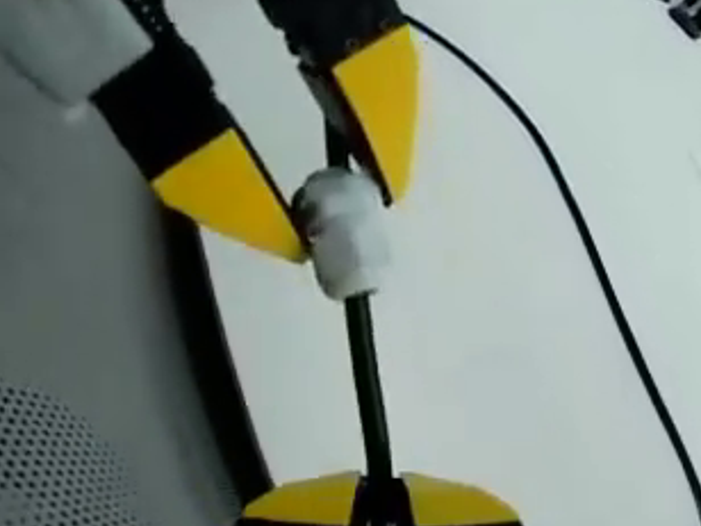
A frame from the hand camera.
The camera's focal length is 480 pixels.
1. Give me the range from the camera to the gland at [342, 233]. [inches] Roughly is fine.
4
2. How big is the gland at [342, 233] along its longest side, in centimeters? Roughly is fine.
3
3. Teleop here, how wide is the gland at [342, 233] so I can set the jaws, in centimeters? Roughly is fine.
2
